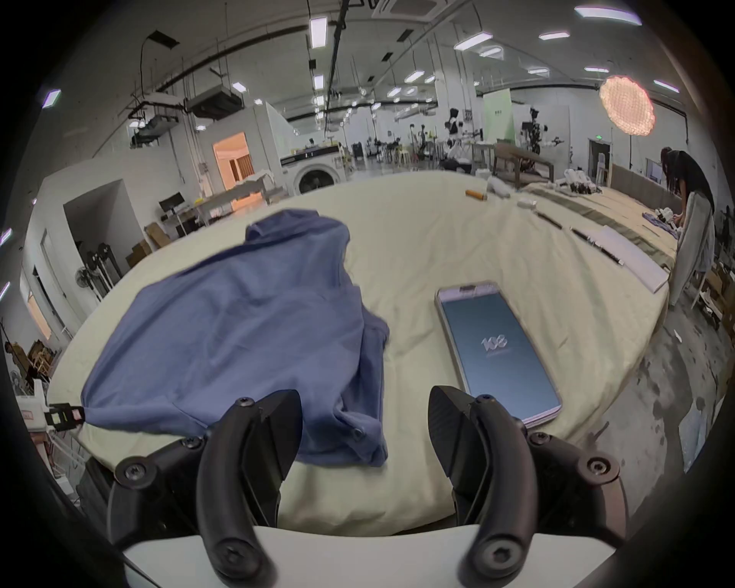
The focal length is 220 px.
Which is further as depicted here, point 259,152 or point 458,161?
point 259,152

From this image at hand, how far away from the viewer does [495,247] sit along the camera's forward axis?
0.288 meters

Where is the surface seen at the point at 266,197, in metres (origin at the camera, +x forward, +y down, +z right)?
(1.986, -1.017, -1.063)

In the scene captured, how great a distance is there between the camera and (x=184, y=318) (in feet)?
0.922

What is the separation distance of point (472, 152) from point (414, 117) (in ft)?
12.557

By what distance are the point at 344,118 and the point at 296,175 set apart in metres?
6.601

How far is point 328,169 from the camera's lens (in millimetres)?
1856

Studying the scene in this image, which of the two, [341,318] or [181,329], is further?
[181,329]

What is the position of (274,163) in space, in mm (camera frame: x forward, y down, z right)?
(5463, -3982, -2846)

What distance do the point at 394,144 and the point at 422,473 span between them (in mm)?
8845

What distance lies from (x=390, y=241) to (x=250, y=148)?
7272 mm

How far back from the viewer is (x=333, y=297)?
239 millimetres

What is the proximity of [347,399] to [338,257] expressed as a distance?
0.701 feet

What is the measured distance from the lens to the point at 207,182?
4875 millimetres

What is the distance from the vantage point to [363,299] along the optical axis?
245mm

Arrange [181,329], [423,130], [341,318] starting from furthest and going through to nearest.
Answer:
[423,130] → [181,329] → [341,318]

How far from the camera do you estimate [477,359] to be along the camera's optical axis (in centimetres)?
15.4

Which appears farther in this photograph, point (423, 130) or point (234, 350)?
point (423, 130)

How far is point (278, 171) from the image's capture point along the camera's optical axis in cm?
562.3

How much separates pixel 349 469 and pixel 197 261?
63.6 centimetres

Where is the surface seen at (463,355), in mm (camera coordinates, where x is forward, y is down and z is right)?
(159, 49, 76)

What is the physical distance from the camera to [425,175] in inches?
35.18

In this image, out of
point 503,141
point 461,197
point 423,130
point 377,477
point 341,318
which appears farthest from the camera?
point 423,130
